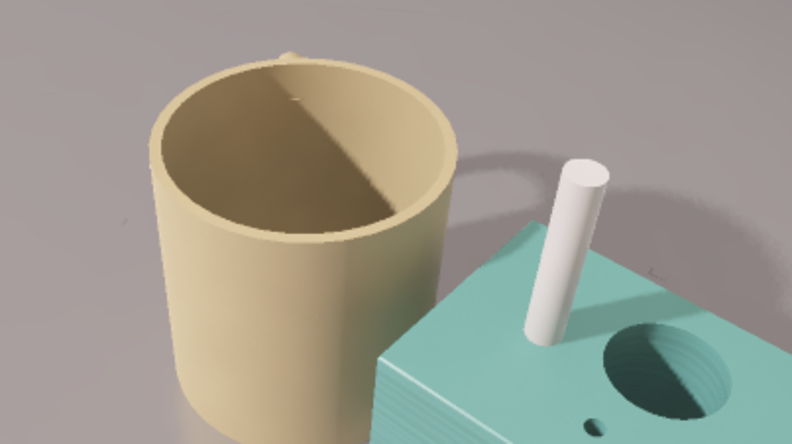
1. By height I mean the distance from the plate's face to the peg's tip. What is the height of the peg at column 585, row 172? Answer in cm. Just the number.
5
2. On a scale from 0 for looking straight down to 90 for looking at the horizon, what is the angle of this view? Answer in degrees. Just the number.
49
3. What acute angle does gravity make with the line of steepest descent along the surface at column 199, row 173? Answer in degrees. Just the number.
0
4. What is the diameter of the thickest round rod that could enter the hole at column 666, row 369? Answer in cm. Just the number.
3
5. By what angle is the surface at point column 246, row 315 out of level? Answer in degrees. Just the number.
90
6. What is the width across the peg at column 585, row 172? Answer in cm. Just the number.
1
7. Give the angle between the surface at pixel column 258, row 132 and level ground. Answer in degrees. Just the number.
90
